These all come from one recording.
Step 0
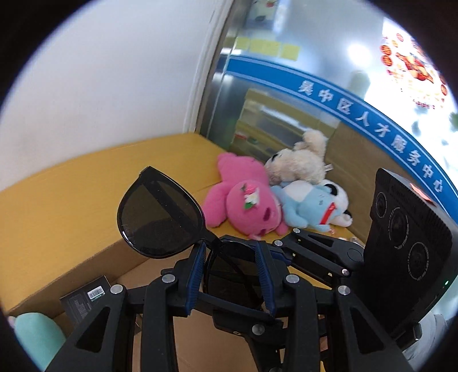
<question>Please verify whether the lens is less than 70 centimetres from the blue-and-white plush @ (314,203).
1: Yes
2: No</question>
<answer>1</answer>
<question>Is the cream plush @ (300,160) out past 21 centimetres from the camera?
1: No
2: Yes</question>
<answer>2</answer>
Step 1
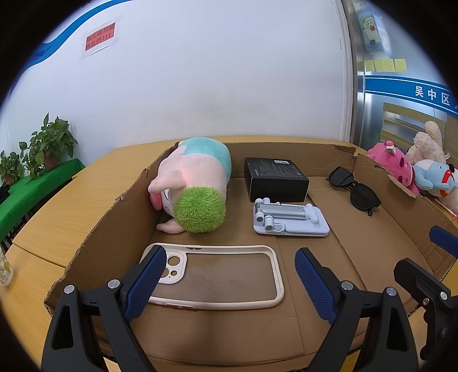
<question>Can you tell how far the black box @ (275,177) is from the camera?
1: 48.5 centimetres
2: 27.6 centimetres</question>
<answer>2</answer>
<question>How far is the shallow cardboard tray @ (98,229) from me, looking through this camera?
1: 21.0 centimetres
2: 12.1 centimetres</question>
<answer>2</answer>
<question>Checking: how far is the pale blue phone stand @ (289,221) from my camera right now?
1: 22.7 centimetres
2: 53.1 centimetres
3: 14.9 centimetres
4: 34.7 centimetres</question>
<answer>1</answer>
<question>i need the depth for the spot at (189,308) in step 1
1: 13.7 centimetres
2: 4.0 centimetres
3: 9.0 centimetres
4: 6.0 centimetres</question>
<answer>1</answer>
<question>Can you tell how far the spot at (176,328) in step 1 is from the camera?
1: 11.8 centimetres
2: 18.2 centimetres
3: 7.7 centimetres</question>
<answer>1</answer>
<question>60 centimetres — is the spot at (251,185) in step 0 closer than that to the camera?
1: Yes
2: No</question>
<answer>1</answer>
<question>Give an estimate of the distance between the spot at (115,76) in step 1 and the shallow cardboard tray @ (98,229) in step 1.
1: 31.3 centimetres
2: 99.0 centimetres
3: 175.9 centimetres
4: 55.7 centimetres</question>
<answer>2</answer>
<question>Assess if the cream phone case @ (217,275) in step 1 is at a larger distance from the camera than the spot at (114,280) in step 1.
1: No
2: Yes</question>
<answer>2</answer>
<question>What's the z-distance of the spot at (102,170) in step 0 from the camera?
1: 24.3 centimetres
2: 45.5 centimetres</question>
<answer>2</answer>
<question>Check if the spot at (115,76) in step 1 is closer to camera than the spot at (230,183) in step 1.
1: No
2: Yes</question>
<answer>1</answer>
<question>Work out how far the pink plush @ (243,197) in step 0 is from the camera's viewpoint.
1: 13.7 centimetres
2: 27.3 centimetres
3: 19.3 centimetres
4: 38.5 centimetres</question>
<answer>4</answer>
